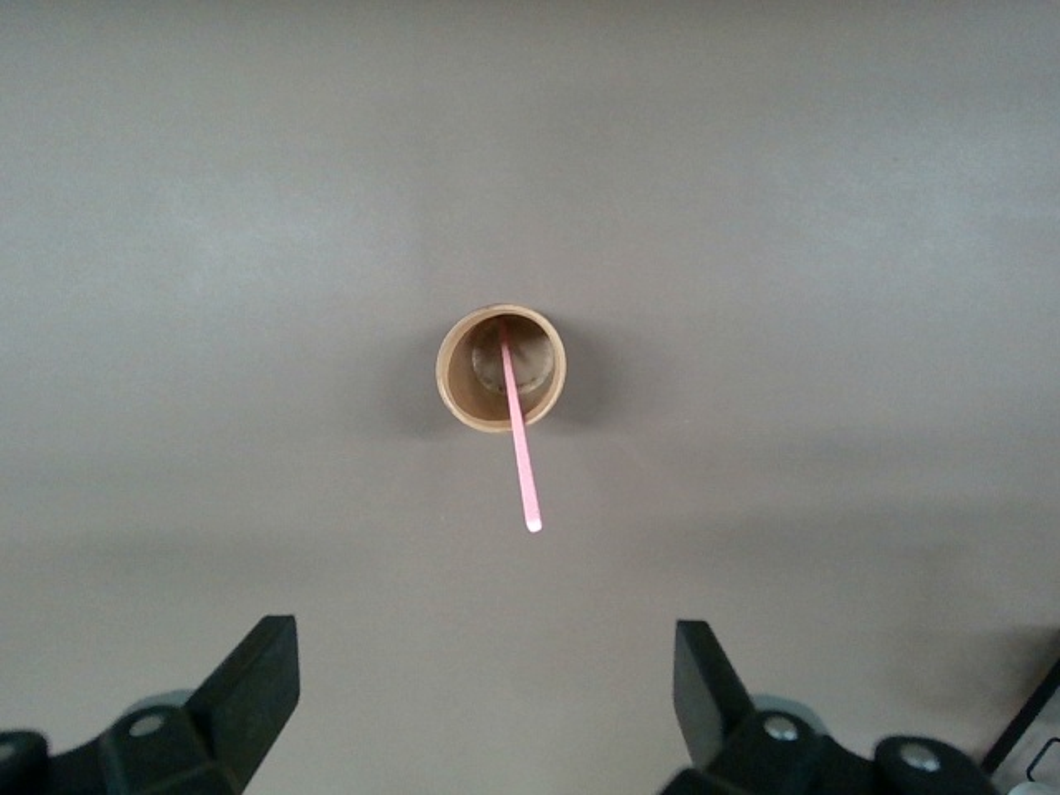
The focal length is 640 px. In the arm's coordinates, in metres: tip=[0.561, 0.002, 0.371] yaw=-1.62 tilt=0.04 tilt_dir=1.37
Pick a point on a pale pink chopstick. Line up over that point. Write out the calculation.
Pale pink chopstick: pixel (532, 509)
Spot straight below the gripper: (534, 422)
Gap right in the image: about 0.005 m
Gap up in the image: about -0.018 m
Image right, in the arm's axes = (cos(yaw), sin(yaw)) = (cos(-1.62), sin(-1.62)) = (-0.049, -0.999)
Image up, in the arm's axes = (-sin(yaw), cos(yaw)) = (0.999, -0.049)
Move = gap right * image right + gap up * image up = 0.005 * (-0.049, -0.999) + (-0.018) * (0.999, -0.049) = (-0.018, -0.004) m
Goal = tip + move = (0.561, 0.002) + (-0.018, -0.004) = (0.543, -0.002) m
Length of the move = sqrt((-0.018)^2 + (-0.004)^2) = 0.018 m
Lined up before the move (within 0.02 m)? 0.018 < 0.02, so yes
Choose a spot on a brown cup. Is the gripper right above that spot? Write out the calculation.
Brown cup: pixel (539, 368)
Spot straight below the gripper: (534, 422)
Gap right in the image: about 0.005 m
Gap up in the image: about 0.046 m
Image right, in the arm's axes = (cos(yaw), sin(yaw)) = (cos(-1.62), sin(-1.62)) = (-0.049, -0.999)
Image up, in the arm's axes = (-sin(yaw), cos(yaw)) = (0.999, -0.049)
Move = gap right * image right + gap up * image up = 0.005 * (-0.049, -0.999) + 0.046 * (0.999, -0.049) = (0.046, -0.007) m
Goal = tip + move = (0.561, 0.002) + (0.046, -0.007) = (0.607, -0.005) m
Length of the move = sqrt(0.046^2 + (-0.007)^2) = 0.047 m
Lined up (within 0.02 m)? 0.047 >= 0.02, so no
